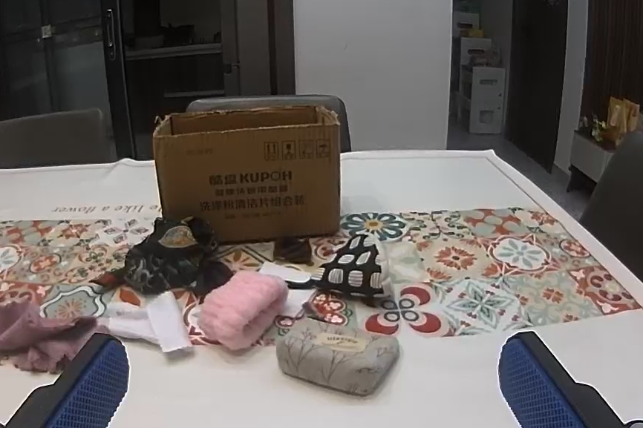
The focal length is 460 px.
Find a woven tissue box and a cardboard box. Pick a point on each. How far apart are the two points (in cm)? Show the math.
Woven tissue box: at (344, 360), depth ≈ 35.4 cm
Cardboard box: at (258, 172), depth ≈ 56.0 cm
Gap in the image plane ≈ 18.9 cm
Depth gap = 56.0 − 35.4 = 20.6 cm
Total distance = √(gap in the image plane² + depth gap²) = √(18.9² + 20.6²) = 28.0 cm
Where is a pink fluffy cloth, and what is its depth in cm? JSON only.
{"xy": [237, 313], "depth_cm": 39.6}
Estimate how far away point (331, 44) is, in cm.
161.4
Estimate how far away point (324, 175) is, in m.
0.574
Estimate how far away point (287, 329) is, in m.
0.436
